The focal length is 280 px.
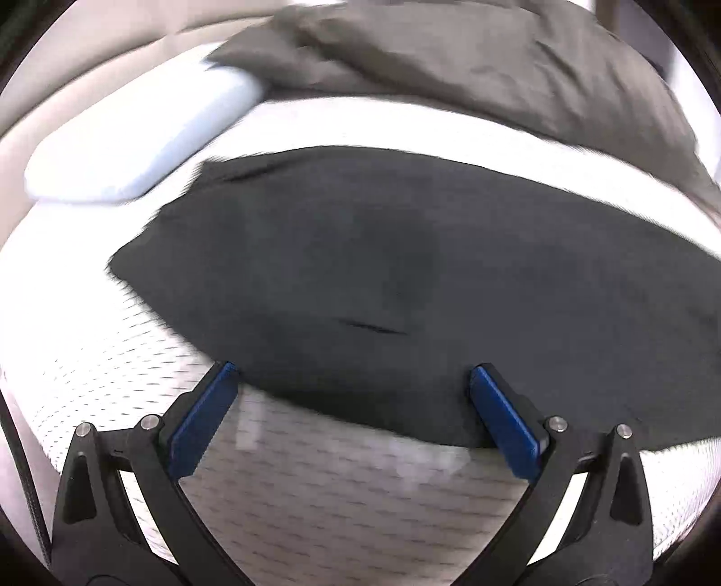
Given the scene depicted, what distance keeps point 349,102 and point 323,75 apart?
80 millimetres

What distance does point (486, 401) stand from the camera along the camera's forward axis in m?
0.09

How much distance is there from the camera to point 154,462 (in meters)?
0.07

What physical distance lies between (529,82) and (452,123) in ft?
0.67

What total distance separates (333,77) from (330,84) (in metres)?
0.02

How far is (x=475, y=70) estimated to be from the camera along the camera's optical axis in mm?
353

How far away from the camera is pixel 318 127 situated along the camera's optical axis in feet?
1.26

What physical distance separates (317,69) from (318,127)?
0.17 metres

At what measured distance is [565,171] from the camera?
1.036 feet

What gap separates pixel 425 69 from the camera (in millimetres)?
368

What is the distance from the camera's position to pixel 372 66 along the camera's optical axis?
39.2cm

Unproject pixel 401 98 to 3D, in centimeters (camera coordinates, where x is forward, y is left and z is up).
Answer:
(42.1, -8.5, 35.0)

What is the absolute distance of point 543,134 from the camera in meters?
0.35

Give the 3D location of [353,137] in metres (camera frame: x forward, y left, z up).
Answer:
(0.362, 0.001, 0.219)

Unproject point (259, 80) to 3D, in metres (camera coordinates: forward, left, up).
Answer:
(0.405, 0.184, 0.403)

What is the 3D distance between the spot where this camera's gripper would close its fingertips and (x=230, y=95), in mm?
494

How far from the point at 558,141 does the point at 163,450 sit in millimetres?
612

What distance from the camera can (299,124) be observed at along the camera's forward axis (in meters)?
0.40

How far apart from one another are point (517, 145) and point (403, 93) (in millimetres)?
219
